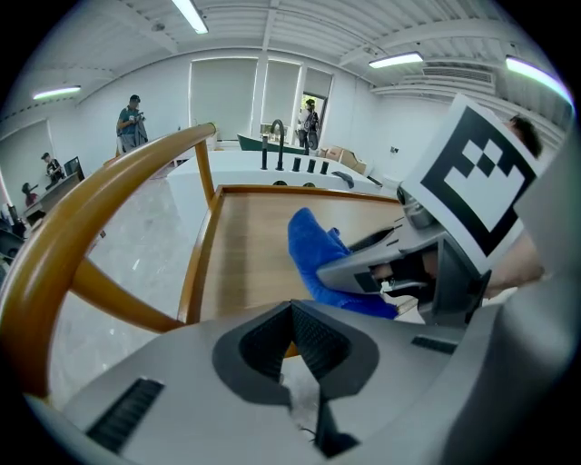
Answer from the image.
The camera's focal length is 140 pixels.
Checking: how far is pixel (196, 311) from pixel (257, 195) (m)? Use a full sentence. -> Pixel (257, 195) lies at a distance from pixel (196, 311) of about 0.237 m.
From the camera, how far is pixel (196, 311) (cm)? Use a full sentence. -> In this image, the depth of pixel (196, 311) is roughly 11.8 cm.
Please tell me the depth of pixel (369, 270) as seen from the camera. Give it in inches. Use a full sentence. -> Measured from the camera, pixel (369, 270) is 3.6 in away.
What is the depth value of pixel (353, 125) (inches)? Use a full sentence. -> The estimated depth of pixel (353, 125) from the camera is 118.7 in.
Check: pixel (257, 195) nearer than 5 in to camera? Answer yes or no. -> No
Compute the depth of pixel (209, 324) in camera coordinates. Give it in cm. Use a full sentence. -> The distance between the lens and pixel (209, 324) is 6.7 cm.
